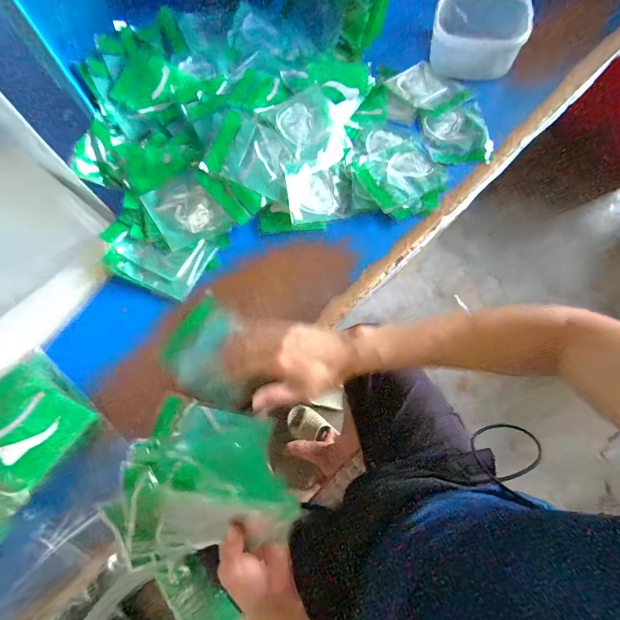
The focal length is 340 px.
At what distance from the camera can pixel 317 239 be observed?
0.52 m

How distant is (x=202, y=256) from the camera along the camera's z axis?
1.664ft

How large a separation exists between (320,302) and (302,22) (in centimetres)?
56.3

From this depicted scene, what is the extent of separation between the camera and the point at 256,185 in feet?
1.71

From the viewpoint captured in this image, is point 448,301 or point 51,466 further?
point 448,301

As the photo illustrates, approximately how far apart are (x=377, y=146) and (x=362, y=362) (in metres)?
0.39

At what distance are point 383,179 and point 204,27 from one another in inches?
17.77

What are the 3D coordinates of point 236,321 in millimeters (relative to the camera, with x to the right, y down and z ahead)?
(-102, 16, 472)

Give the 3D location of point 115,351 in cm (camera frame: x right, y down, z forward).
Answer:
(-26.4, 5.7, 45.8)

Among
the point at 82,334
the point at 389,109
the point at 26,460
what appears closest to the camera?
the point at 26,460

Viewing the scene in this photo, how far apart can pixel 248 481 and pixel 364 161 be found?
48.7cm

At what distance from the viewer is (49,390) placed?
1.401ft

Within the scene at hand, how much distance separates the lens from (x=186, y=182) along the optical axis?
518 millimetres

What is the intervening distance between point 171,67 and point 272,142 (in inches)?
9.60

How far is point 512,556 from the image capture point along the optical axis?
37.6cm

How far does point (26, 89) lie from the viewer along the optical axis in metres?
0.46

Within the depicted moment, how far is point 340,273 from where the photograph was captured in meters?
0.49

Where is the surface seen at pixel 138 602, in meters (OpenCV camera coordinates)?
(-0.462, 0.789, 0.912)

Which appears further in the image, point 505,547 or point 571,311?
point 505,547

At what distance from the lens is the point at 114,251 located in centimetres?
49.3

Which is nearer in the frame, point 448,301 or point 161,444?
point 161,444

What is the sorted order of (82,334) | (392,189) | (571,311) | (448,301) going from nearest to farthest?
(571,311) < (82,334) < (392,189) < (448,301)

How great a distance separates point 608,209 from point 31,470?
78.54 inches
